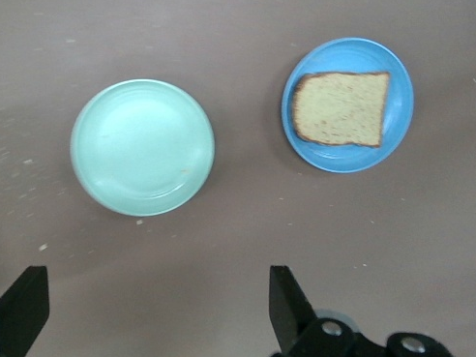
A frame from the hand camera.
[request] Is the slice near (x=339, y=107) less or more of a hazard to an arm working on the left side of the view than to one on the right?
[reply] Less.
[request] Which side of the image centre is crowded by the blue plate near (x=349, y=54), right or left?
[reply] Right.
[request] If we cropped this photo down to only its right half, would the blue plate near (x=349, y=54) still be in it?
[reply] Yes.
